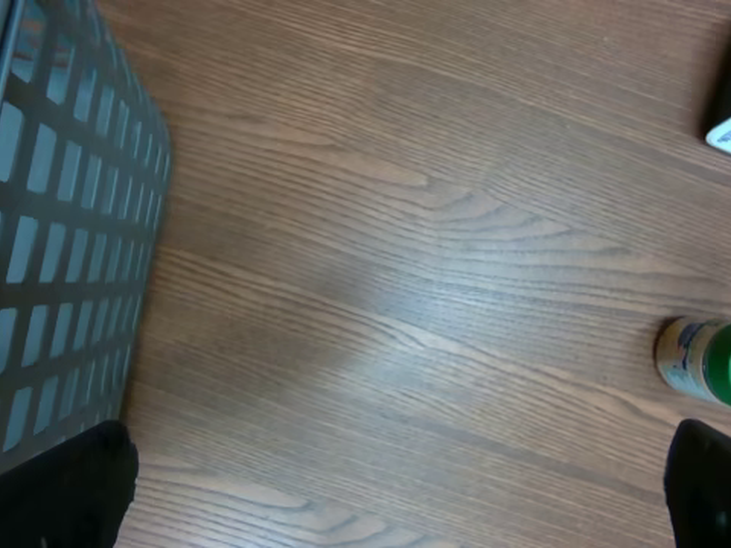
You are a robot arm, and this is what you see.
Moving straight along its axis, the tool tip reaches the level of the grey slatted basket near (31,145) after 10.4 centimetres.
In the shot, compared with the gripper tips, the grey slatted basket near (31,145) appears higher.
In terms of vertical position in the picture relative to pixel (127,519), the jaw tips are further up.
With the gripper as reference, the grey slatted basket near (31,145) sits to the left.
